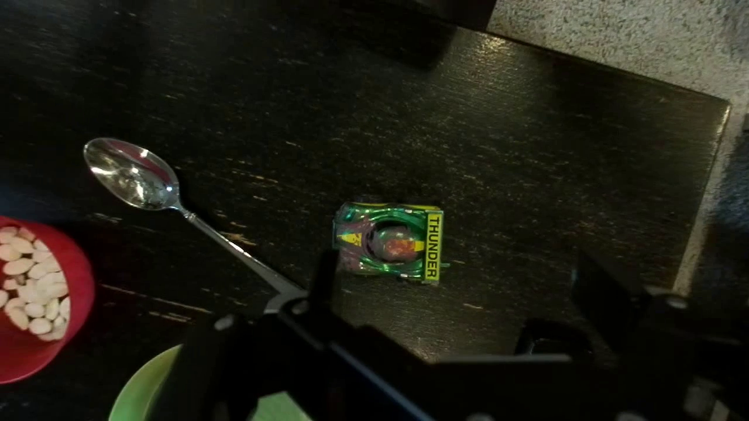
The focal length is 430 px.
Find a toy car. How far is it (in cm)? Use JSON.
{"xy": [386, 233], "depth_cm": 29.4}
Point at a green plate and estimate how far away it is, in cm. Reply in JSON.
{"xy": [131, 399], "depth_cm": 33.6}
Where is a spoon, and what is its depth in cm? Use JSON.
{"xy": [133, 173], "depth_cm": 31.5}
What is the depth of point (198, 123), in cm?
33.0
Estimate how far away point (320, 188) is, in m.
0.336
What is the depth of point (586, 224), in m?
0.340
